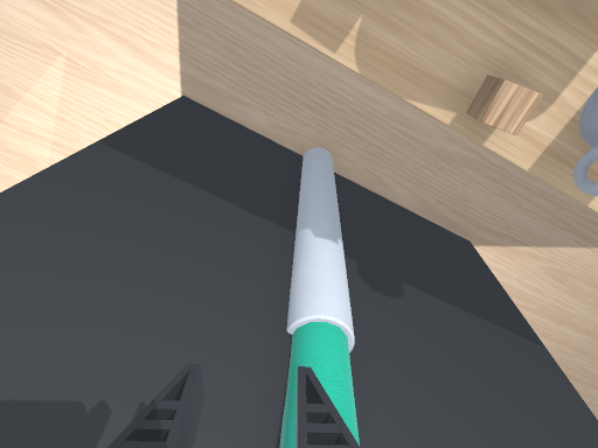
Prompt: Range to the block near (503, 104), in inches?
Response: The distance from the camera to the block near (503, 104) is 11.2 in.

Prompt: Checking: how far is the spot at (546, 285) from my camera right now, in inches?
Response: The range from the camera to the spot at (546, 285) is 48.1 in.

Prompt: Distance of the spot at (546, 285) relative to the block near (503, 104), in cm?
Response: The block near (503, 104) and the spot at (546, 285) sit about 120.3 cm from each other.

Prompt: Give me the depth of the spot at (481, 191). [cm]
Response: Relative to the camera, the spot at (481, 191) sits at a depth of 106.4 cm.

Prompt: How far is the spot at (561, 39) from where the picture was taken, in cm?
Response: Along the camera's viewing axis, the spot at (561, 39) is 29.1 cm out.

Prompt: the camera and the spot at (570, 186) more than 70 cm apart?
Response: no

